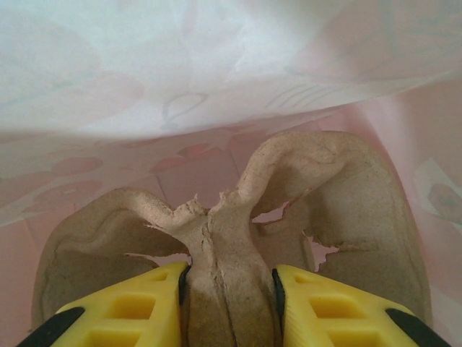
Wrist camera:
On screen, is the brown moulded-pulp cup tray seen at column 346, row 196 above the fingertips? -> Yes.
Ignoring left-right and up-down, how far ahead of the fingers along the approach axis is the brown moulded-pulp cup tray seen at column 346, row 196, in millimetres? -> 30 mm more.
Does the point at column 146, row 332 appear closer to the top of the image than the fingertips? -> No.
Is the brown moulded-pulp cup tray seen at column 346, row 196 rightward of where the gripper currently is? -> Yes
